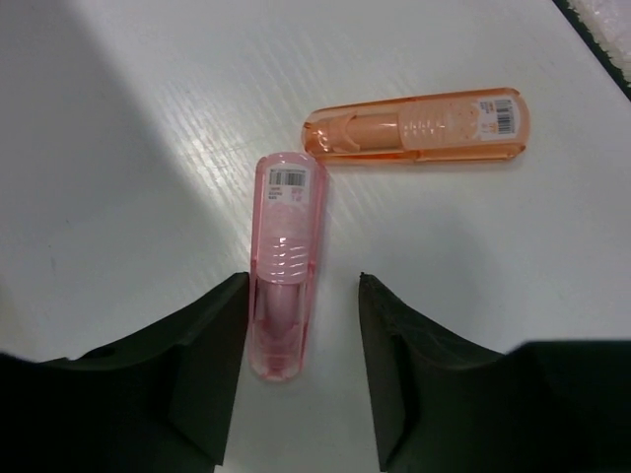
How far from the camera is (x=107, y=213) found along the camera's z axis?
15.9cm

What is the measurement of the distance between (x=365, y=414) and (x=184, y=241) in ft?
0.324

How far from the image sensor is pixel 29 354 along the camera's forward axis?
0.156m

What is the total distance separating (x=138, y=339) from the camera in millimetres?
85

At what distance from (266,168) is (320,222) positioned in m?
0.030

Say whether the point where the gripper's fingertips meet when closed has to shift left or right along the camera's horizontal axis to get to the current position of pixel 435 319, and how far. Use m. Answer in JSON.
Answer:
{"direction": "right", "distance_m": 0.052}

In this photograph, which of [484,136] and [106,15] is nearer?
[484,136]

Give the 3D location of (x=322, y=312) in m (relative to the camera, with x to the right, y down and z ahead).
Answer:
(0.001, 0.030, 0.152)

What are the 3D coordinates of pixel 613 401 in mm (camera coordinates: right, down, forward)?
(24, 13, 31)

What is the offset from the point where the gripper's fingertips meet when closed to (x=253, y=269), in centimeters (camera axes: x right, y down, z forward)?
(-1.9, -0.6, 0.1)

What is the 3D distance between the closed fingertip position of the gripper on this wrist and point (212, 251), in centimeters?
3.9

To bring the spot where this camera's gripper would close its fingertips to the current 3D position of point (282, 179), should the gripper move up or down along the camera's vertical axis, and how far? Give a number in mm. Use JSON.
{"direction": "up", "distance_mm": 40}

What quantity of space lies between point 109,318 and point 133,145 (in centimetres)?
7.2

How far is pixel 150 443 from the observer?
0.215ft

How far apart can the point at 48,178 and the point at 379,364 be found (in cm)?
15.3

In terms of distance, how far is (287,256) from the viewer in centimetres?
14.5

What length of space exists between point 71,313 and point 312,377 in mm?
101

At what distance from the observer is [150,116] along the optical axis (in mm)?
161

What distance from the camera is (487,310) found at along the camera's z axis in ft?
0.491

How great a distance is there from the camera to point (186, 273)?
0.156 m

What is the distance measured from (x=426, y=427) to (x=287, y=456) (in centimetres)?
10.8

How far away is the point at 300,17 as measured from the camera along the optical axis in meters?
0.161

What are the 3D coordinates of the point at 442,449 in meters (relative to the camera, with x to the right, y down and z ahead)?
(0.020, 0.034, 0.061)
